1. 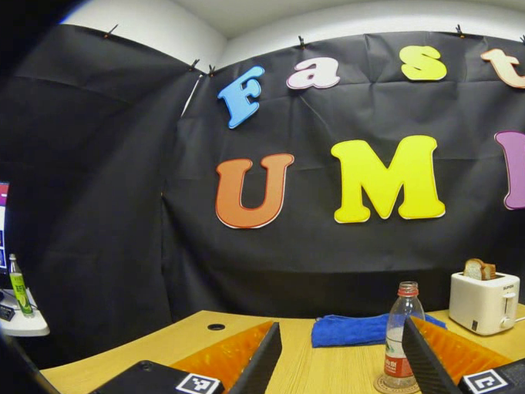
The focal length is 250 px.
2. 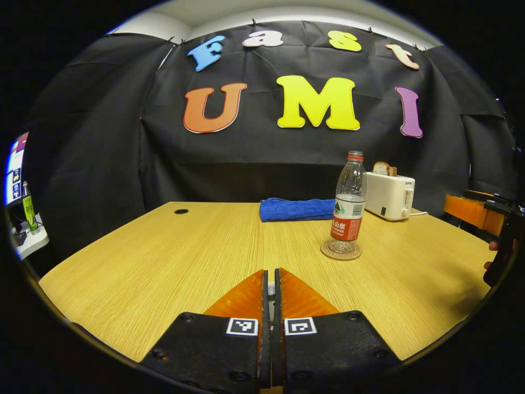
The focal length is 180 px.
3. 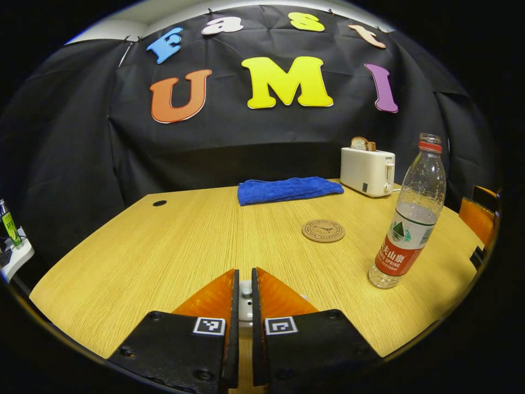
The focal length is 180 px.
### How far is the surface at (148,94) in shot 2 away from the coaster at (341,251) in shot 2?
46.7 inches

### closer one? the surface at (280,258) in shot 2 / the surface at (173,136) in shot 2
The surface at (280,258) in shot 2

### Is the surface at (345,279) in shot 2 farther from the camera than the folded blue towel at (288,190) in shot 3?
No

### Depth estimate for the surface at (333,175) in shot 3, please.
27.7 inches

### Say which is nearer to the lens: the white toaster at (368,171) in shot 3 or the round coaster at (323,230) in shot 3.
The round coaster

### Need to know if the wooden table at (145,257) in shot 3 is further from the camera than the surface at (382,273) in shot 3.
Yes

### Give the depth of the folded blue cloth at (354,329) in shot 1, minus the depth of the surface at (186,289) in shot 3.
12.2 inches

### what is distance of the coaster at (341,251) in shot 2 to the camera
12.0 inches

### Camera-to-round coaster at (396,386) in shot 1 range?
9.2 inches

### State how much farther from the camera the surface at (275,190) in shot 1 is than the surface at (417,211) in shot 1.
10.1 inches

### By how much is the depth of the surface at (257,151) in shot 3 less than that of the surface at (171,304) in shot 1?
9.6 inches

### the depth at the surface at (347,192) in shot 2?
11.2 inches

